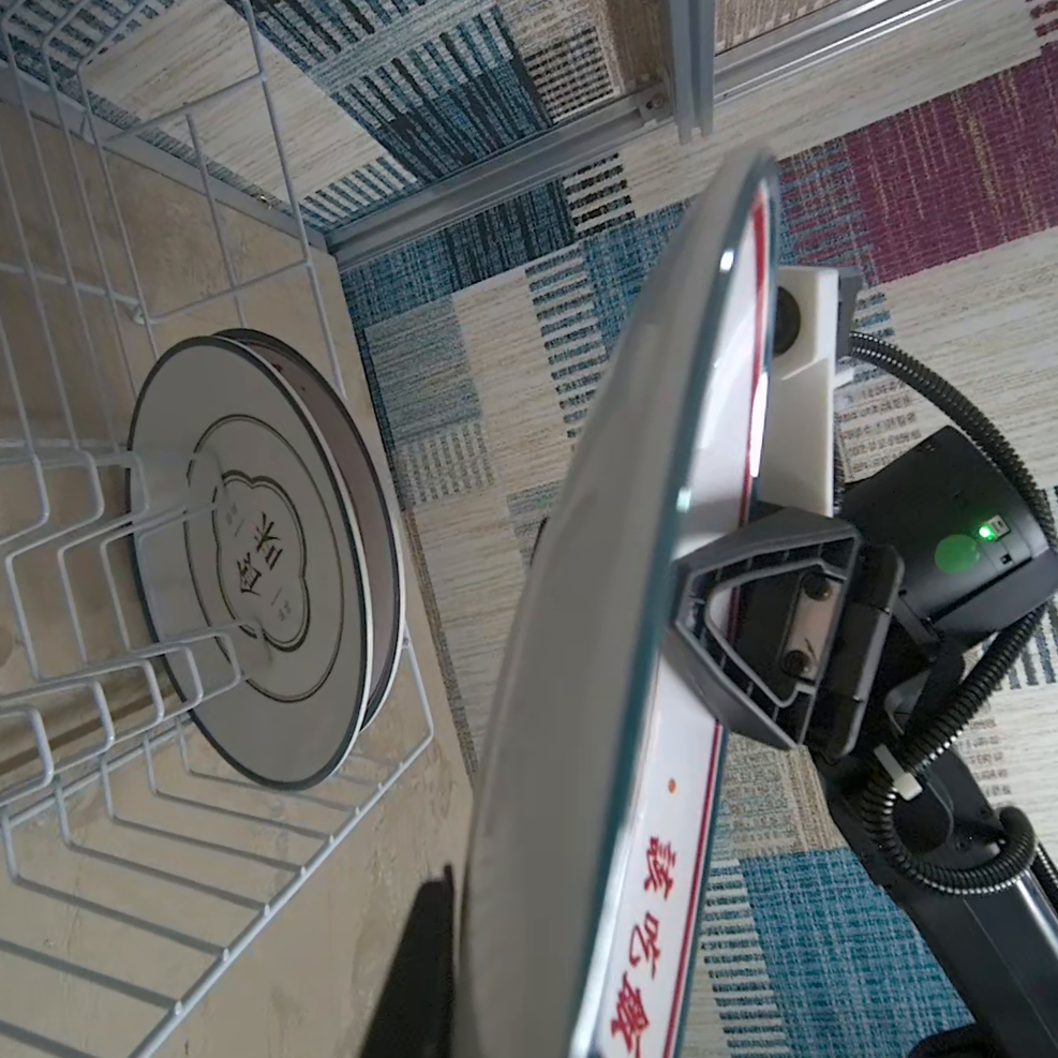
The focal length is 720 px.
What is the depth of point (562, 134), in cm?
69.6
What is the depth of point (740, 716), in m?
0.199
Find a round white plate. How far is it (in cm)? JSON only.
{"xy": [257, 566], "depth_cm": 34.2}
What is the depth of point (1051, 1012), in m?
0.315
